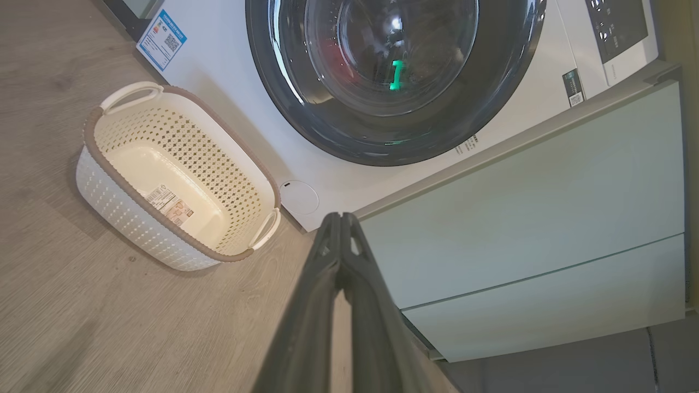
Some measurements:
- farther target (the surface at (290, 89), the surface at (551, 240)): The surface at (551, 240).
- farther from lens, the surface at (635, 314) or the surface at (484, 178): The surface at (635, 314).
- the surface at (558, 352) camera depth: 37.3 inches.
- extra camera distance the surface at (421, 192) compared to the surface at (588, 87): 7.4 inches.
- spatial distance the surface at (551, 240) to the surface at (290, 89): 28.0 inches.
